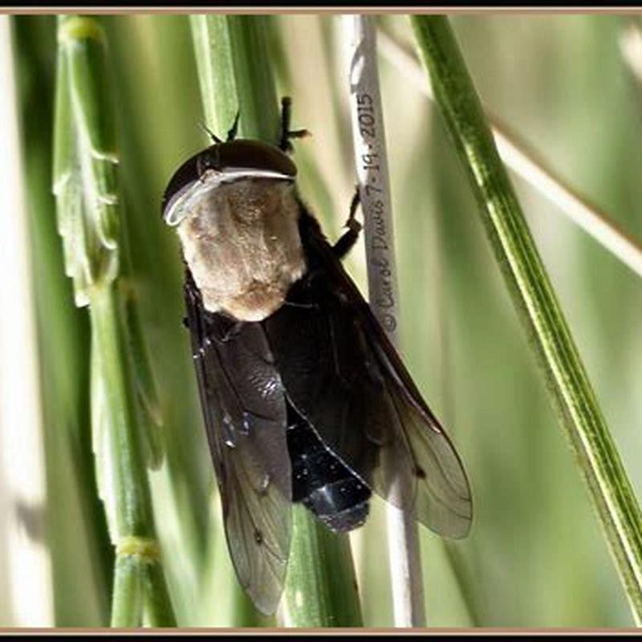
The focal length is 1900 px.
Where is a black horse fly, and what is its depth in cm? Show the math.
Location: (295, 368)
Edge pixels: (215, 140), (351, 529)
Apparent span = √((351 - 215)² + (529 - 140)²) = 412 px
True span ≈ 2.1 cm
Depth = focal length × true span / apparent span = 1900 × 2.1 / 412 = 9.7 cm
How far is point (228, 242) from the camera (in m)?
0.10
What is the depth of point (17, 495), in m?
0.10
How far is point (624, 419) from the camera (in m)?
0.12
